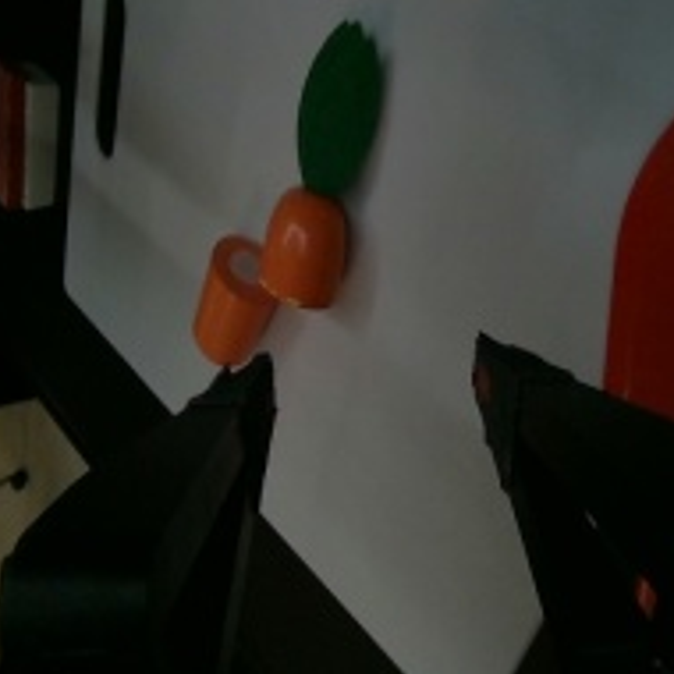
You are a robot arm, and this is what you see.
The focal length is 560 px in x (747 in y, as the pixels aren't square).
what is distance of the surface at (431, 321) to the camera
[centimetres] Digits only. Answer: 24.3
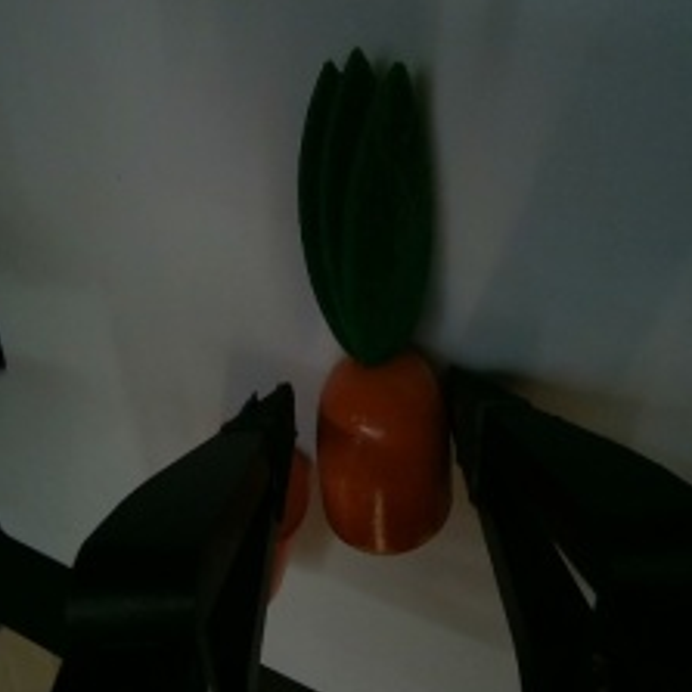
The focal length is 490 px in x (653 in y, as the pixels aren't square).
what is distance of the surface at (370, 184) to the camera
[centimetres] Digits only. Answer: 11.2
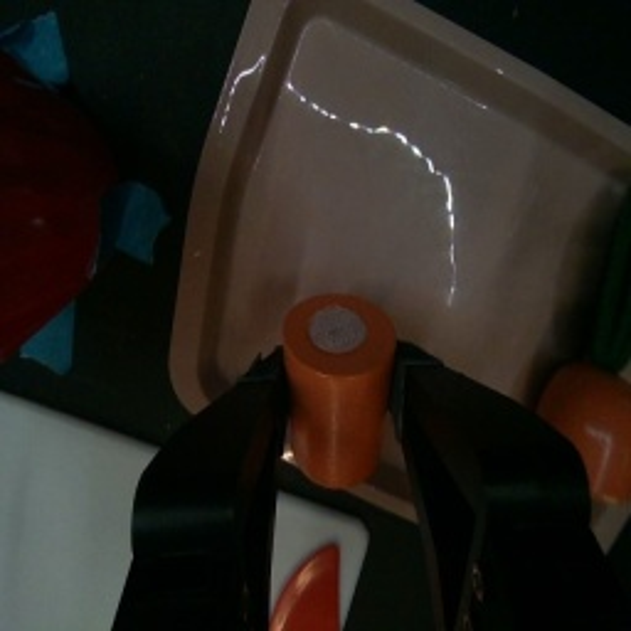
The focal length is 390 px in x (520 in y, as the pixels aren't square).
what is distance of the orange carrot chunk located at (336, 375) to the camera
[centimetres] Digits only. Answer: 11.1
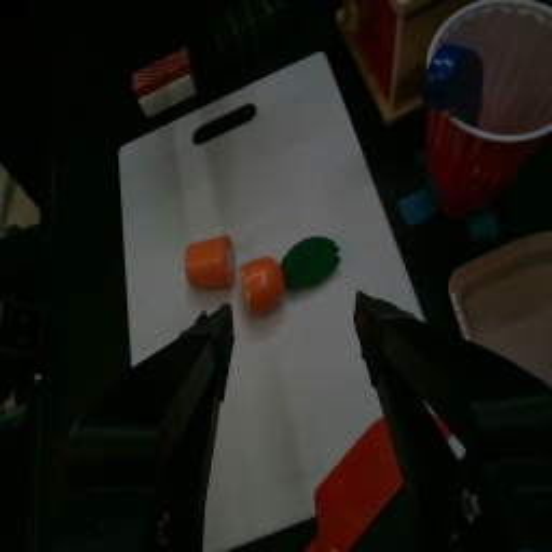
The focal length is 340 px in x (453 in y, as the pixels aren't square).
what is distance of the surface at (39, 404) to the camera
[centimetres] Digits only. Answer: 33.1
